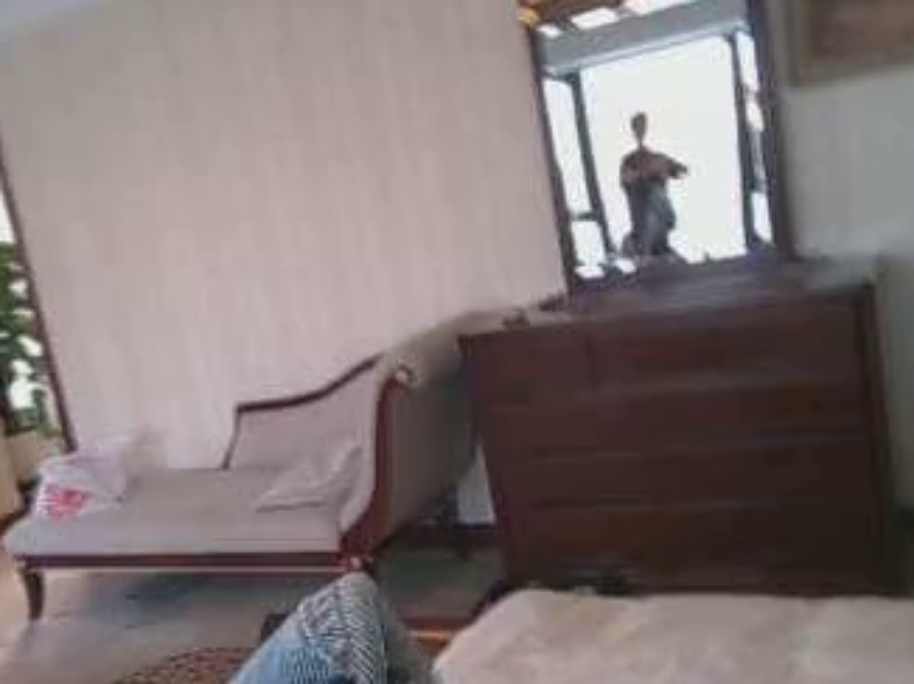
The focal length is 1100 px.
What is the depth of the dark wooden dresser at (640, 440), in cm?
308.3
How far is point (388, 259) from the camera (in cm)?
393.6
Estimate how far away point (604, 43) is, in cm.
336.5
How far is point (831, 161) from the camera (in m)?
3.193
